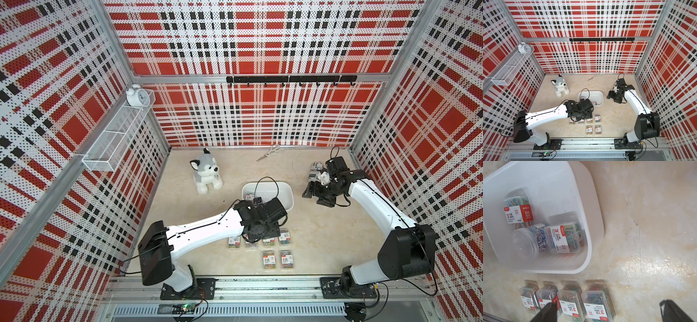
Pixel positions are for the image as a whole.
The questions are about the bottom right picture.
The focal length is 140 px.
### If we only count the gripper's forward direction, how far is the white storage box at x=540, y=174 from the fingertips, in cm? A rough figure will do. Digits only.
21

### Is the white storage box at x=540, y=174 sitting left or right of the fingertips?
left

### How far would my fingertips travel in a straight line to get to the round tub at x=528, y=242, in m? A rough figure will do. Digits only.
0.22

